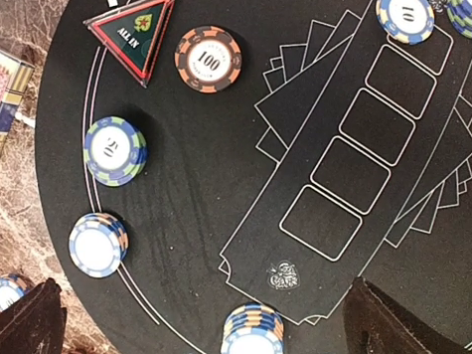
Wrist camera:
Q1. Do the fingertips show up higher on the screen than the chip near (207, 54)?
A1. No.

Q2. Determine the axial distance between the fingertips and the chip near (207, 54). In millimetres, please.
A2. 147 mm.

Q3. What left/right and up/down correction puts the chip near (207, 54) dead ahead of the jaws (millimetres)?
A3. Right 1 mm, up 42 mm.

